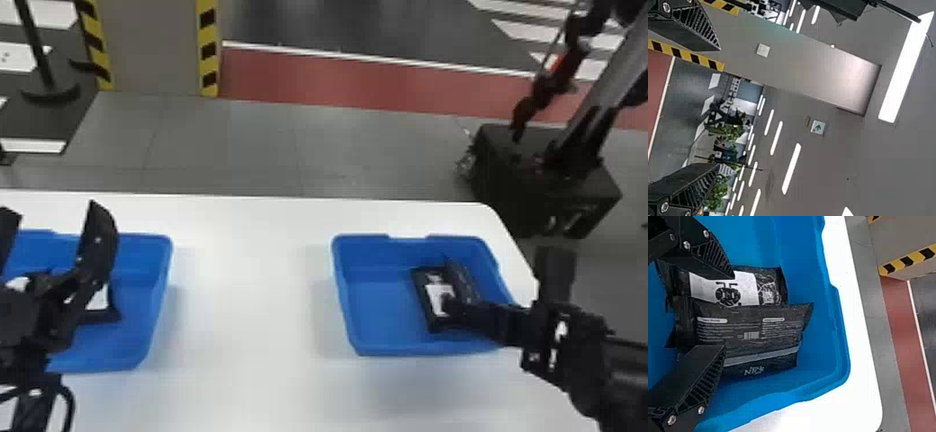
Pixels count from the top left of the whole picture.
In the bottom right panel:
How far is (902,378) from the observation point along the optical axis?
211.2 centimetres

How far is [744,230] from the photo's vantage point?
0.881 ft

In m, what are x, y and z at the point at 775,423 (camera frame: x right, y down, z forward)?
(-0.021, 0.130, 0.257)

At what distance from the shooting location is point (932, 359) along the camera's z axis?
288.4 cm

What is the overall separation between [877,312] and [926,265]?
0.795m

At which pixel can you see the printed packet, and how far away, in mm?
(765, 339), 199 mm

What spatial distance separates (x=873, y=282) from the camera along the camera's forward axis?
2.054 m

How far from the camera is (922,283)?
319.1 cm

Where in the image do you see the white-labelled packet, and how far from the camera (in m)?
(772, 284), 0.236 m

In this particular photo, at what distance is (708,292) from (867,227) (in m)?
2.518

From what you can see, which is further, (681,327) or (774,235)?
(774,235)

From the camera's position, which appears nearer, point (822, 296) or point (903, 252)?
point (822, 296)

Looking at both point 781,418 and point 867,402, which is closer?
point 781,418

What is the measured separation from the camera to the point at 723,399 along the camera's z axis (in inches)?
6.88

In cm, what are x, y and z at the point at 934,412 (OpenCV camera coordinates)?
(190.8, 118.8, 249.6)

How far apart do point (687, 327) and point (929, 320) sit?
377.4 centimetres

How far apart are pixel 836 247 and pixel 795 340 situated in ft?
0.882

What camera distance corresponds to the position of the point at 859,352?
0.382 m

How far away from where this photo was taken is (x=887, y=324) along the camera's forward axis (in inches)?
82.22
